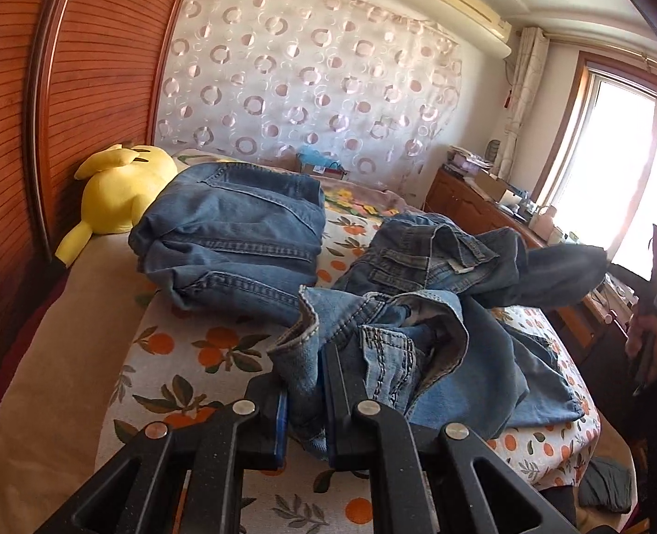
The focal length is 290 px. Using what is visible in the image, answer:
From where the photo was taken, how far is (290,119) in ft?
5.95

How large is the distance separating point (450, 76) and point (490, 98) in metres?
0.45

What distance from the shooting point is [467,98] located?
6.131 ft

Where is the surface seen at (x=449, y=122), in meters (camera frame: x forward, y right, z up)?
(1.977, 0.995, 1.183)

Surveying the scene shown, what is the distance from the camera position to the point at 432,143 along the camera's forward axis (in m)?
2.07

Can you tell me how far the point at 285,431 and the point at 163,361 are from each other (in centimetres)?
15.3

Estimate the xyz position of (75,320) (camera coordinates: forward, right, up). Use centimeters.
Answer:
(35.2, -44.3, -8.6)

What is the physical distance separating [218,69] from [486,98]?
2115mm

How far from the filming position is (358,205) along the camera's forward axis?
51.96 inches

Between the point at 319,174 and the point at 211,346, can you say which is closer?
the point at 211,346

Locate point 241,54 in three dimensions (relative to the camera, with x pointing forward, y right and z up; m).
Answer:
(1.462, -0.536, 1.438)

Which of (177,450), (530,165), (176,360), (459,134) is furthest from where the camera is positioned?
(459,134)

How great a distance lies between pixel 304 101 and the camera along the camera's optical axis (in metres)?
1.76

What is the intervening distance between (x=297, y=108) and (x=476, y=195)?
1392 millimetres

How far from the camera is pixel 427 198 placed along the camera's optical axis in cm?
235.4

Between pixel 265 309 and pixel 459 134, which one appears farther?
pixel 459 134

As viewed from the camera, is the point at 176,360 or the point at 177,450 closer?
the point at 177,450

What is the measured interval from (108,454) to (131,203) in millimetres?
548

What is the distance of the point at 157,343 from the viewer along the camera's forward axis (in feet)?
0.61

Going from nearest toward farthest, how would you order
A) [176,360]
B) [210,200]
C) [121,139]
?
1. [176,360]
2. [210,200]
3. [121,139]

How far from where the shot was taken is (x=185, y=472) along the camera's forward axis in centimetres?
5.7

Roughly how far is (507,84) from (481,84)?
320 millimetres

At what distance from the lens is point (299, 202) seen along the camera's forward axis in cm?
34.6
